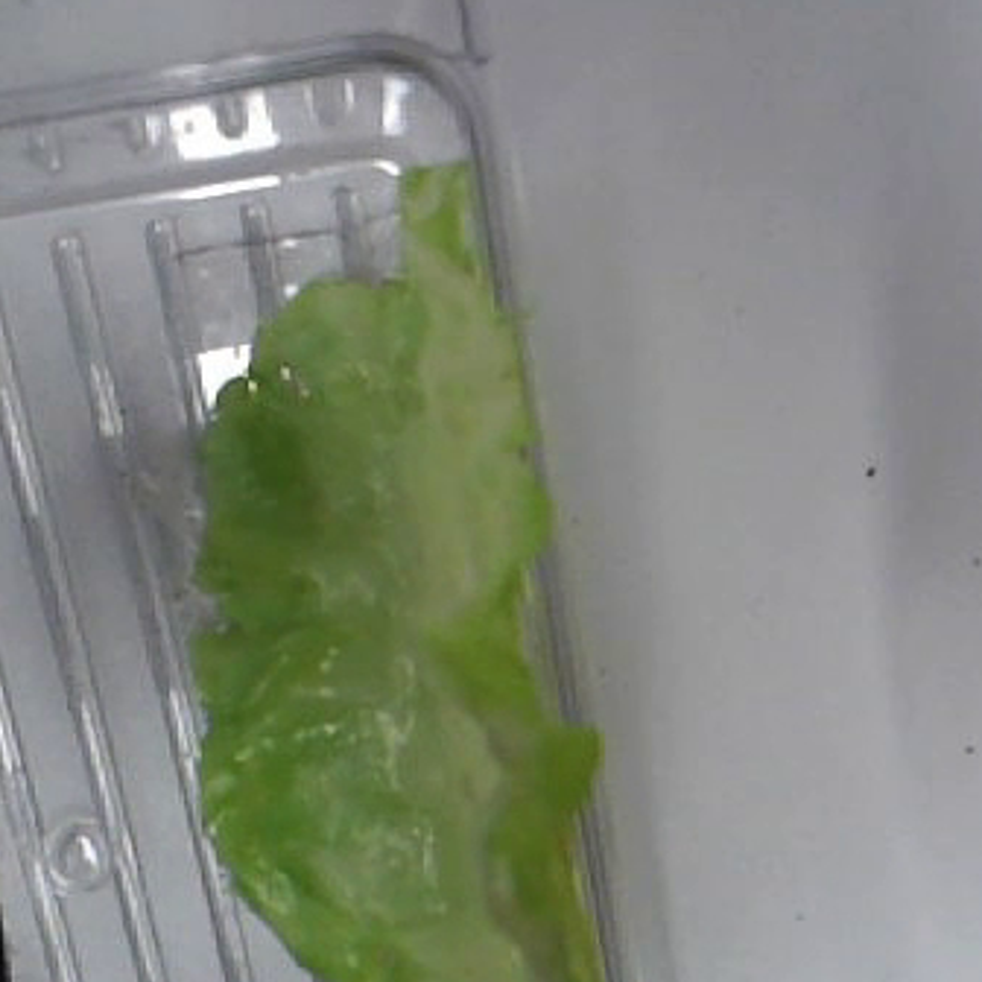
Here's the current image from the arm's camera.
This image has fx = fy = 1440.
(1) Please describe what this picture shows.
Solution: The picture shows green, leafy lettuce lying along one side of a ridged, clear plastic container on a plain, pale grey surface.
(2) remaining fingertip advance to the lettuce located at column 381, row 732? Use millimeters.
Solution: Close to 53 mm.
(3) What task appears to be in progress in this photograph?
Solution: The task appears to involve placing lettuce into a clear plastic container or taking it out.
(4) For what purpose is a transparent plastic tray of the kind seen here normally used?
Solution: It is normally used for holding, storing or displaying food.
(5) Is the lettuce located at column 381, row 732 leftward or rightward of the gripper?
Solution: Looks like left.
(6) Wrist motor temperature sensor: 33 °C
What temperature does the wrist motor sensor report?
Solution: The wrist motor sensor reports a temperature of 33 °C.
